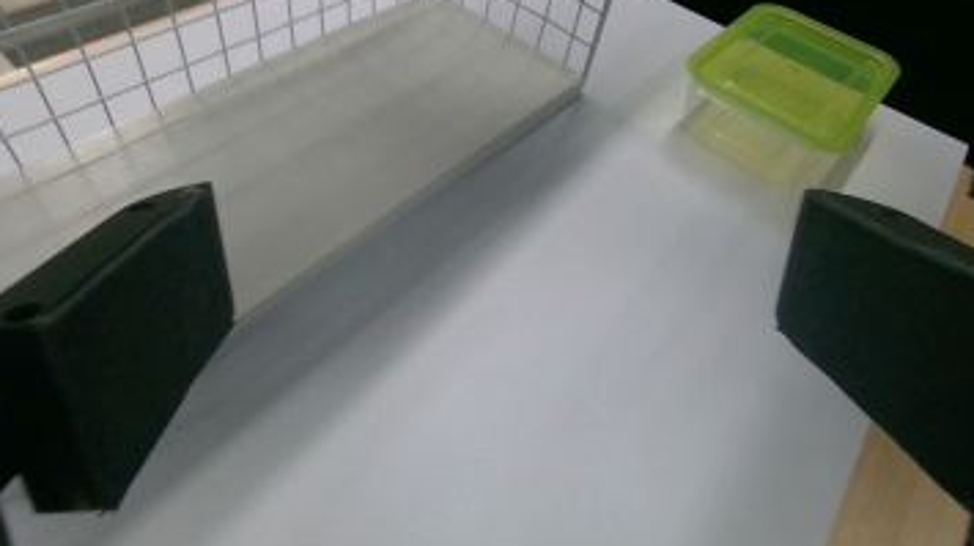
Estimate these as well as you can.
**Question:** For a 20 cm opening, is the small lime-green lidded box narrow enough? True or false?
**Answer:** True

